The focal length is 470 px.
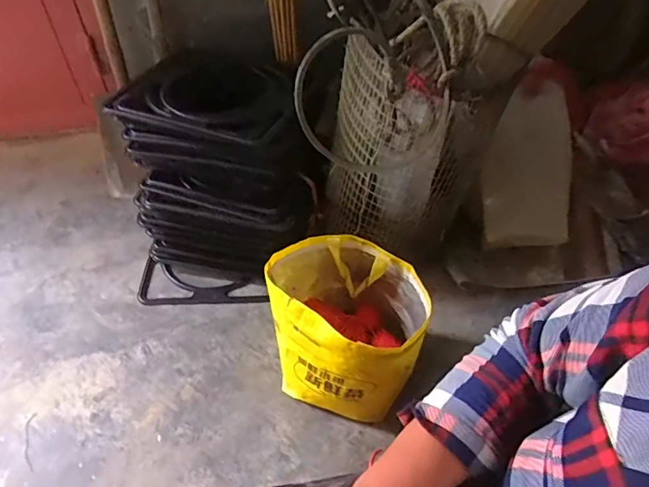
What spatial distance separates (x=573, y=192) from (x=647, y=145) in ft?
0.623

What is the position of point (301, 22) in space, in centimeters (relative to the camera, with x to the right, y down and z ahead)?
(-6.0, -56.9, 120.5)

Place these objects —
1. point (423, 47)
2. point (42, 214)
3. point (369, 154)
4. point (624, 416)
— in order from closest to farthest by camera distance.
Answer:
1. point (624, 416)
2. point (423, 47)
3. point (369, 154)
4. point (42, 214)

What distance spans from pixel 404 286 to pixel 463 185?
10.67 inches

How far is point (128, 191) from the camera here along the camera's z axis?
4.022ft

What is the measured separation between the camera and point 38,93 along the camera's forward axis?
4.283ft

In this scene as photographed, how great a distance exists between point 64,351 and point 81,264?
0.232m

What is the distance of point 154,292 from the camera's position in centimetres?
102.3

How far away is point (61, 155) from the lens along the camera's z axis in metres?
1.351

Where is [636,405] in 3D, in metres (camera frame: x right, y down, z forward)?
(0.173, 0.090, 0.265)

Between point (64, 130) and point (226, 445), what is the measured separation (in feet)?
3.554

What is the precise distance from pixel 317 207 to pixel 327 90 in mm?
243

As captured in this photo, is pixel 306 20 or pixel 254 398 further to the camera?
pixel 306 20

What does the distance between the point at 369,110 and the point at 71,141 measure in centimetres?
102.9

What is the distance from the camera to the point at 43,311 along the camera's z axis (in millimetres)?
999

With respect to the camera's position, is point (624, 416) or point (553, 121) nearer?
point (624, 416)

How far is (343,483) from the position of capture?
0.446 meters

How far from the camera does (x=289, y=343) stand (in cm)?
78.8

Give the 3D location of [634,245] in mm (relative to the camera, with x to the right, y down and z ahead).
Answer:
(712, 5, 1095)

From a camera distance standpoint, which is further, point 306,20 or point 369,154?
point 306,20

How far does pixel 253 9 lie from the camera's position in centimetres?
110.5

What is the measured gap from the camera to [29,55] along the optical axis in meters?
1.241

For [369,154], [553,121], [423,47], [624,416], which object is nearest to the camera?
[624,416]
